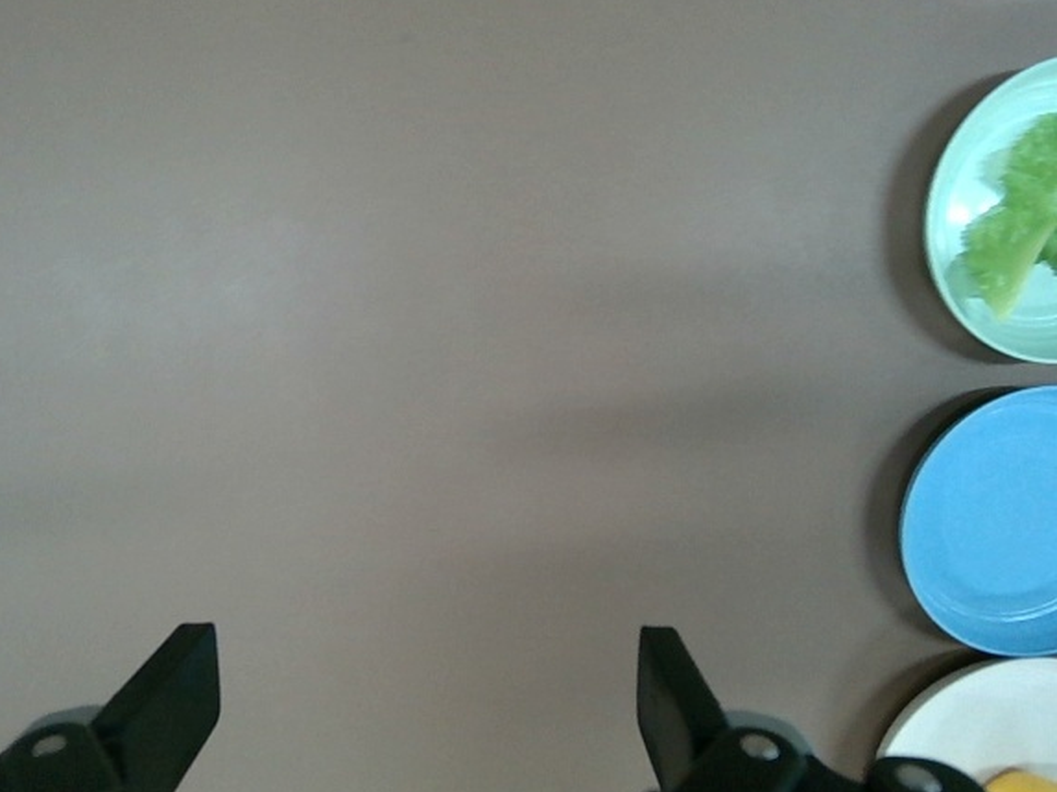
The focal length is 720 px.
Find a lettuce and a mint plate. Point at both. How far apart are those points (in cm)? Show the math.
Lettuce: at (1013, 240), depth ≈ 47.1 cm
Mint plate: at (956, 296), depth ≈ 47.5 cm
Offset across the image ≈ 5.1 cm
Depth offset = 47.5 − 47.1 = 0.4 cm
Straight-line distance = √(offset across the image² + depth offset²) = √(5.1² + 0.4²) = 5.1 cm
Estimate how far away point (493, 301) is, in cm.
48.8
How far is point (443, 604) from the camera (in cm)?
52.1
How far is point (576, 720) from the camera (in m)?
0.539
